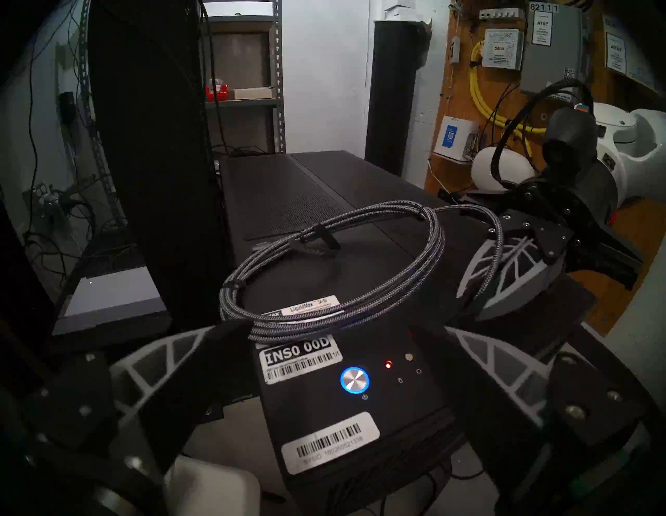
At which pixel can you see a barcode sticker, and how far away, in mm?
[330, 441], 121 mm

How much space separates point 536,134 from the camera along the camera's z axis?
34.99 inches

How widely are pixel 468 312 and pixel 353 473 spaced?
110 mm

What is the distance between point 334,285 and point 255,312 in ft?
0.235

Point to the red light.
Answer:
(388,365)

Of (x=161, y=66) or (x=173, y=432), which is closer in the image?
(x=173, y=432)

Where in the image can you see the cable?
(299,326)

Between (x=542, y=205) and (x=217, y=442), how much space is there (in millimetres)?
880

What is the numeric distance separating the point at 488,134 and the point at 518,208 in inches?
48.30

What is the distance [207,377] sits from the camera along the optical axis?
0.270ft

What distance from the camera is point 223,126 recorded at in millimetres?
1391

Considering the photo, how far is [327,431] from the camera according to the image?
0.125 metres

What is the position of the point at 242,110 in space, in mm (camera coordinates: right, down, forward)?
(-518, -850, 1385)

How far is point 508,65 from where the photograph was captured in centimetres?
84.6

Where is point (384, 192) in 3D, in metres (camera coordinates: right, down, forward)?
(0.091, -0.106, 0.419)

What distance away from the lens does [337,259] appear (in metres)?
0.257

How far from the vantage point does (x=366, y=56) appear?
4.874ft

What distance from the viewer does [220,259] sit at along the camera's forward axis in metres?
0.460

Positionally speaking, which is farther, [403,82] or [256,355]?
[403,82]

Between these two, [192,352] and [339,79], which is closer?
[192,352]

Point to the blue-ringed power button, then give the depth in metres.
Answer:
(354, 380), 0.152 metres
